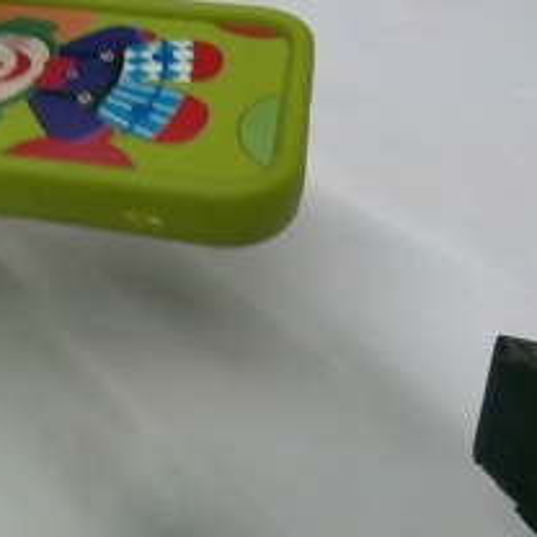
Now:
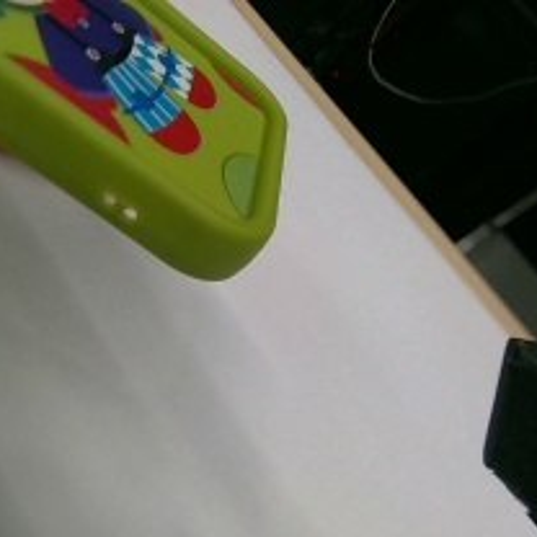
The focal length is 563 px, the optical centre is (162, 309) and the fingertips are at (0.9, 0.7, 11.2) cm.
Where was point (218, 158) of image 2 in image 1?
[232, 120]
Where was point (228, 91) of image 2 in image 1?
[238, 41]
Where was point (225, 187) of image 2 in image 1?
[243, 146]
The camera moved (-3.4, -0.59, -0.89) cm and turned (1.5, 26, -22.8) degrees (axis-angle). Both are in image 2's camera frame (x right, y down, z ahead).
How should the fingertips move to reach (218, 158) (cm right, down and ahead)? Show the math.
In image 1: (232, 120)
Lens distortion: small
With the camera's turn undone = (232, 120) rotated by (-1.5, -26, 22.8) degrees = (45, 124)
Parallax in x = 45 − 218 = -173 px
Pixels from centre = 45 − 162 = -117 px
Depth = (focal length × move right − pixels from centre × move ahead) ÷ parallax = (563 × (-3.4) − (-117) × (-0.89)) ÷ (-173) = (-1914.2 − 104.13) ÷ (-173) = -2018.33 ÷ (-173) = 11.7 cm
Right of the camera = (x − centre x) × depth ÷ focal length = (218 − 162) × 11.7 ÷ 563 = 1.2 cm
Down from the camera = (y − centre y) × depth ÷ focal length = (158 − 309) × 11.7 ÷ 563 = -3.1 cm
From the fingertips = (right, down, depth) − fingertips = (1.2, -3.1, 11.7) − (0.9, 0.7, 11.2) = (0.3, -3.8, 0.5) cm
Between the fingers? no
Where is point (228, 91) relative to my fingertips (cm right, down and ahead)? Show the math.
In image 1: (238, 41)
Lens distortion: small
With the camera's turn undone = (238, 41) rotated by (-1.5, -26, 22.8) degrees = (81, 58)
Parallax in x = 81 − 228 = -147 px
Pixels from centre = 81 − 162 = -81 px
Depth = (focal length × move right − pixels from centre × move ahead) ÷ parallax = (563 × (-3.4) − (-81) × (-0.89)) ÷ (-147) = (-1914.2 − 72.09) ÷ (-147) = -1986.29 ÷ (-147) = 13.5 cm
Right of the camera = (x − centre x) × depth ÷ focal length = (228 − 162) × 13.5 ÷ 563 = 1.6 cm
Down from the camera = (y − centre y) × depth ÷ focal length = (91 − 309) × 13.5 ÷ 563 = -5.2 cm
From the fingertips = (right, down, depth) − fingertips = (1.6, -5.2, 13.5) − (0.9, 0.7, 11.2) = (0.7, -5.9, 2.3) cm
Between the fingers? no
